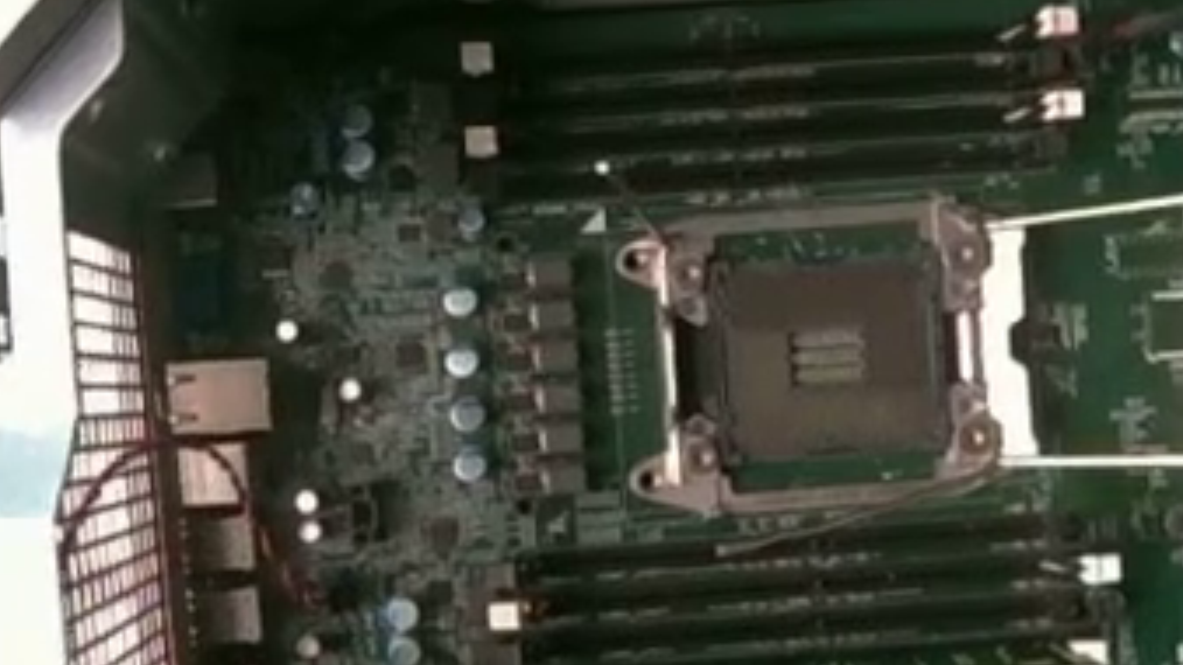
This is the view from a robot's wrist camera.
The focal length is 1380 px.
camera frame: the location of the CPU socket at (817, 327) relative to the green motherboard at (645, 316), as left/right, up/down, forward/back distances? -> 4.4 centimeters right, 0.3 centimeters down and 0.1 centimeters back
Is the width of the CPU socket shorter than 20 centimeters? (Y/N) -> Y
